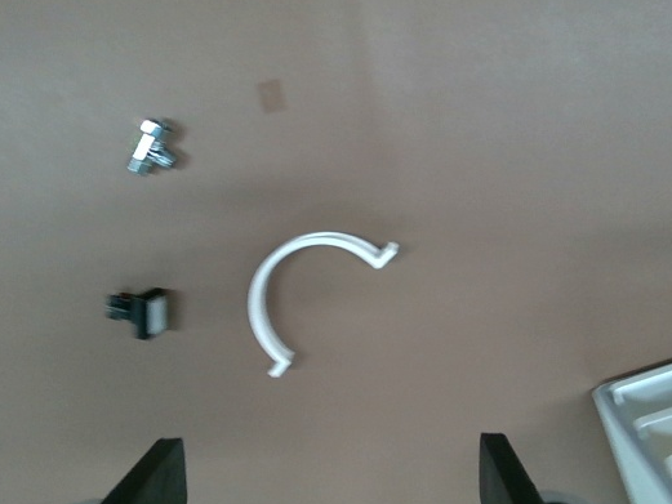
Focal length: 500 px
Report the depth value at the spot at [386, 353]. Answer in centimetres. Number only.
56.1
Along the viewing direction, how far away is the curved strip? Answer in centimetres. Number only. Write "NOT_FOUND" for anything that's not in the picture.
54.2
